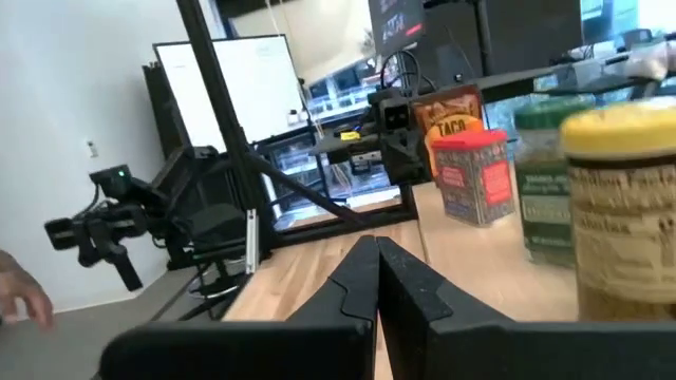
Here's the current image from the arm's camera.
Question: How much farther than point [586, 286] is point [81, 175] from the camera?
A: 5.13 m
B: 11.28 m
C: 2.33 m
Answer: C

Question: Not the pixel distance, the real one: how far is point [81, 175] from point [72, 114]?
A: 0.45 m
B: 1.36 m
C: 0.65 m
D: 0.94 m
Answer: A

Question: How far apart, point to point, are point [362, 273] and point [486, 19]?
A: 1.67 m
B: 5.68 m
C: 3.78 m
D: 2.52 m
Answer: A

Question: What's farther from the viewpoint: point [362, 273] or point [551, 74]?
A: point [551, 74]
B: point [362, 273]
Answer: A

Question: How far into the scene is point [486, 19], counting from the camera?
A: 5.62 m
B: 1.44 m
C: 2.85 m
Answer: B

